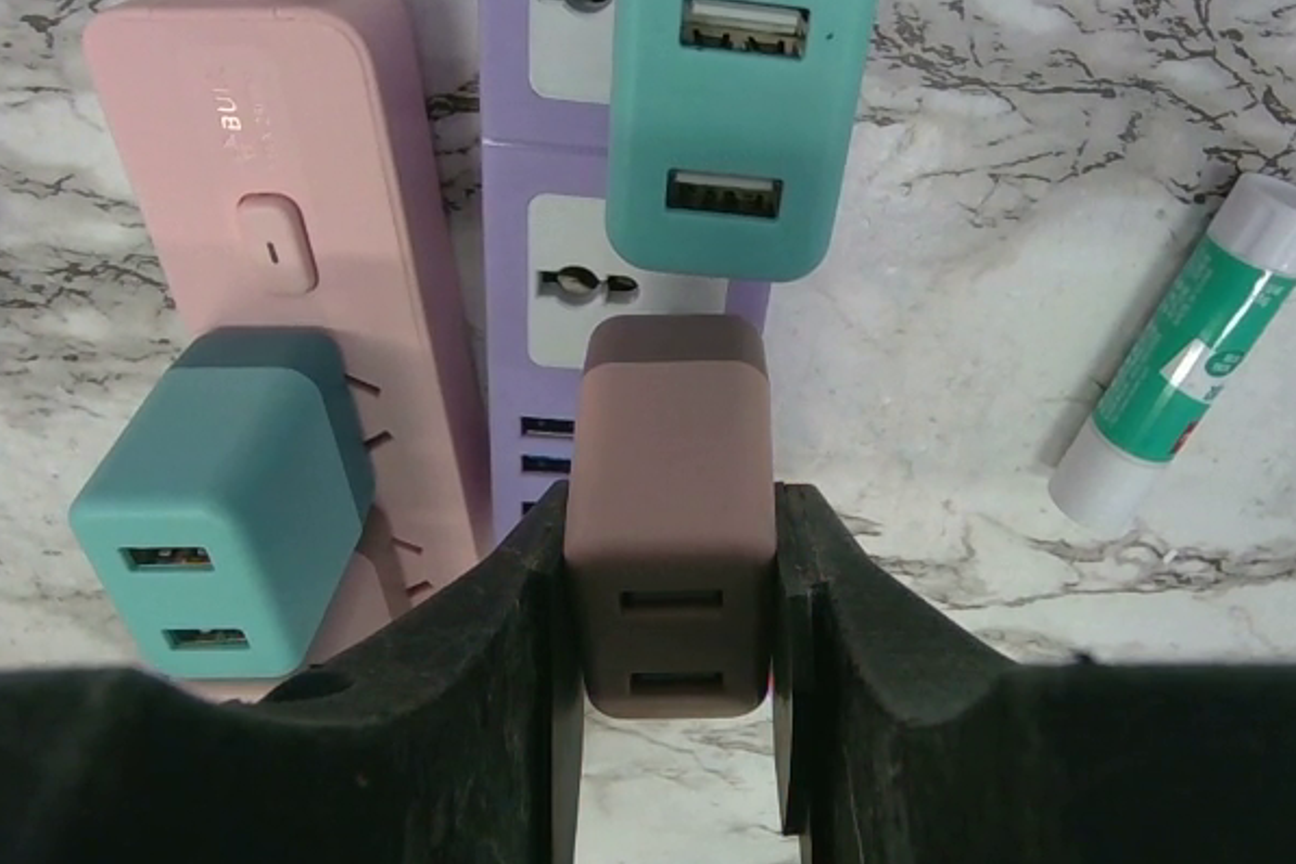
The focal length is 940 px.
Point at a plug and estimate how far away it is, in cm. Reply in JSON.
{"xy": [667, 526], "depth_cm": 11.3}
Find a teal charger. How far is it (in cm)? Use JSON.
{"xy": [226, 493], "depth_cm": 13.2}
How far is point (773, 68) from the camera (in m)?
0.09
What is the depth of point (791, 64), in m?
0.09
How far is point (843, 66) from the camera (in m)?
0.09
